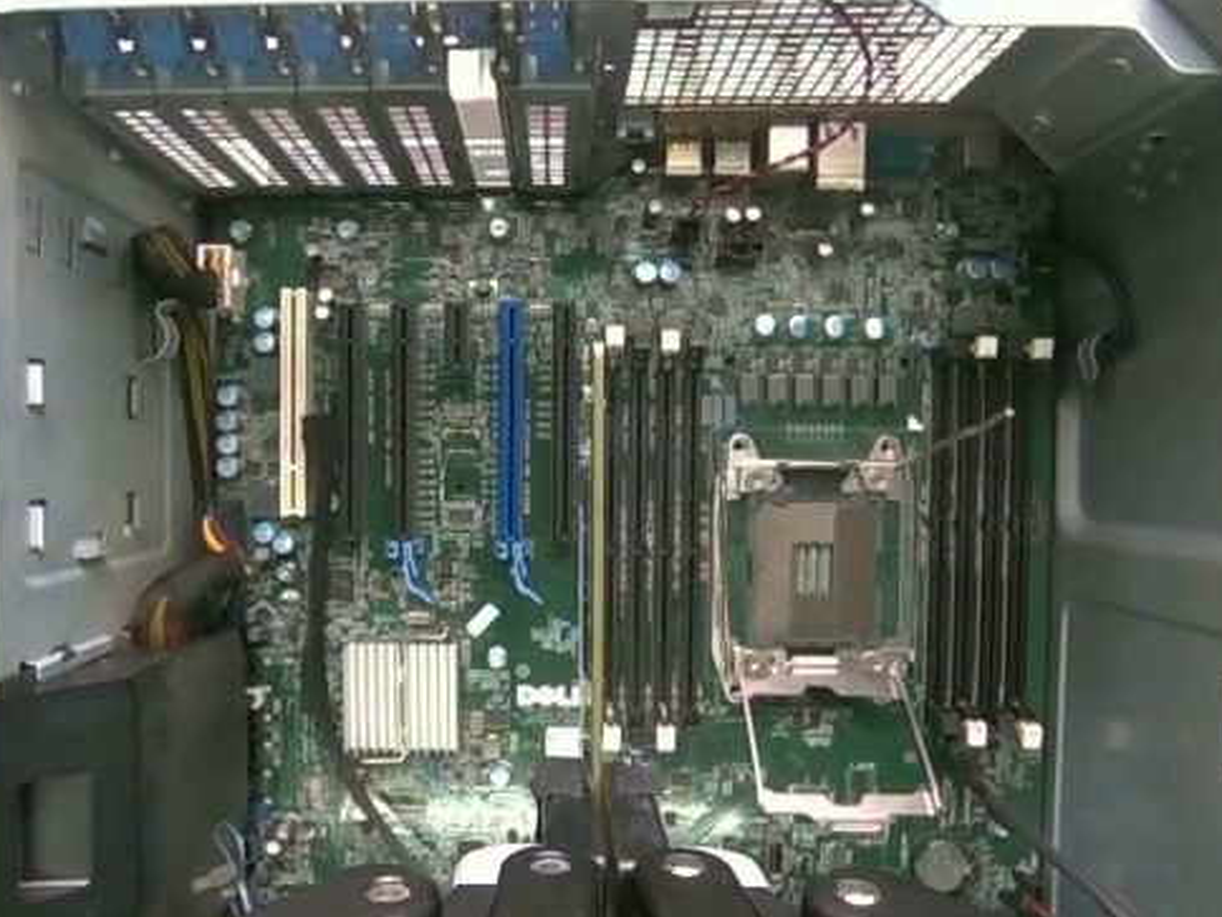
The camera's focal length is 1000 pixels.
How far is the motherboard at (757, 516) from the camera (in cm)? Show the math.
Physical span: about 30.9 cm
Endpoints: (246, 516), (1049, 516)
Apparent span = 1049 - 246 = 803 px
Distance from the camera = focal length * physical span / apparent span = 1000 * 30.9 / 803 = 38.5 cm
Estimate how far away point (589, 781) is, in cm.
15.3
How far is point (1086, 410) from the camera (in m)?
0.364
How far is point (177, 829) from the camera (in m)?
0.300
